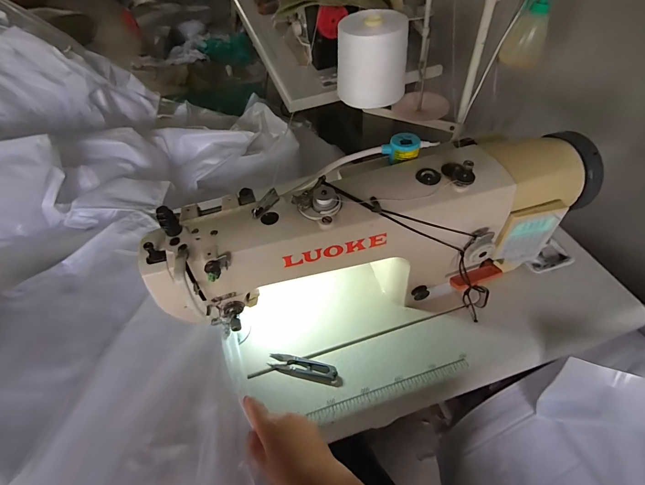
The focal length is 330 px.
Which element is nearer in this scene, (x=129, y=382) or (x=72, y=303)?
(x=129, y=382)

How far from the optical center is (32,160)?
2.334ft

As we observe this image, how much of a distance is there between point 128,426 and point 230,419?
5.17 inches

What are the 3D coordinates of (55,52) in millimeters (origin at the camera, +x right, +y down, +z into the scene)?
(-813, -577, 1013)

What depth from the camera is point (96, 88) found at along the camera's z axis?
44.79 inches

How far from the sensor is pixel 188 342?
50.1 cm

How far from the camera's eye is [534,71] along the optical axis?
2.704ft

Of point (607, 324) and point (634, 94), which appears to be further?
point (634, 94)

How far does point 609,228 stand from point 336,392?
1107mm

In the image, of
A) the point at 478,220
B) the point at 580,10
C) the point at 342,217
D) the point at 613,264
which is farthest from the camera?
the point at 613,264

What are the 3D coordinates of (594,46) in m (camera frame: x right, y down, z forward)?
(0.554, -0.397, 0.678)

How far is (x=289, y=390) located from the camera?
474 mm

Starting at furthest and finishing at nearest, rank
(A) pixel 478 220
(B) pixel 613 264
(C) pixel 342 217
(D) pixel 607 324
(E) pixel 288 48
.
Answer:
(E) pixel 288 48 > (B) pixel 613 264 > (D) pixel 607 324 > (A) pixel 478 220 > (C) pixel 342 217

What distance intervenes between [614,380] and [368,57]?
687 mm

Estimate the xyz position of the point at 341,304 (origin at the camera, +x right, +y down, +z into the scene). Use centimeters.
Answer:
(3.1, 10.0, 54.0)

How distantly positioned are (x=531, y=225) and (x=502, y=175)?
0.099m

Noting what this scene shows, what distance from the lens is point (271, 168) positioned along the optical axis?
1.030 meters

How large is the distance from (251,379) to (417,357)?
0.810 ft

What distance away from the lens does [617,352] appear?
63.7 cm

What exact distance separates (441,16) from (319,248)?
3.866 feet

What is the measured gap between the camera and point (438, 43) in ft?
3.984

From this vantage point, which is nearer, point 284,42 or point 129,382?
point 129,382

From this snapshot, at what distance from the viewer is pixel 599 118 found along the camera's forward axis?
0.713 m
